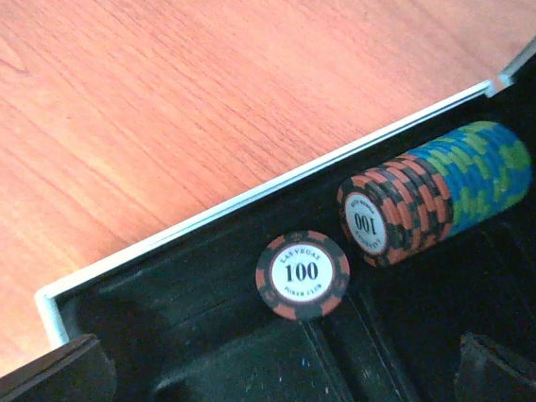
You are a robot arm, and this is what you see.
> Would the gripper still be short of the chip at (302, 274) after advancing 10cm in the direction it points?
nope
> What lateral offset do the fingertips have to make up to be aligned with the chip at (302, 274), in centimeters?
right by 0.8cm
